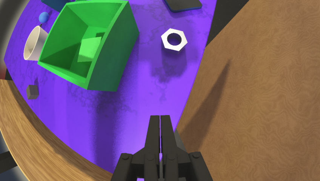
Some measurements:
In camera coordinates, the block at (88, 50) has a depth of 149mm.
Judging by eye, the bin at (89, 25) is 193mm from the camera.
The estimated depth of the cup at (40, 45) from the camera is 126mm.
